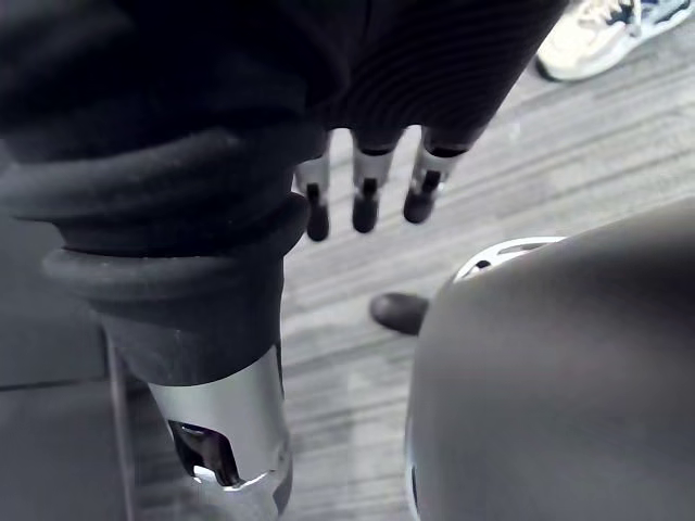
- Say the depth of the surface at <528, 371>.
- 4.5 inches.
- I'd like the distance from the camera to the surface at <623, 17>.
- 17.4 inches.
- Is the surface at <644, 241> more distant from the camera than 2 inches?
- Yes.
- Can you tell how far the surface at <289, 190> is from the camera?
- 2.4 inches.
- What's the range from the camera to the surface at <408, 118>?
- 3.3 inches.
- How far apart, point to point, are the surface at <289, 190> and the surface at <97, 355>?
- 18.5 inches.
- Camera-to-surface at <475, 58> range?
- 2.5 inches.
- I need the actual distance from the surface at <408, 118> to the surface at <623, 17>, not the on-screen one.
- 24.3 inches.
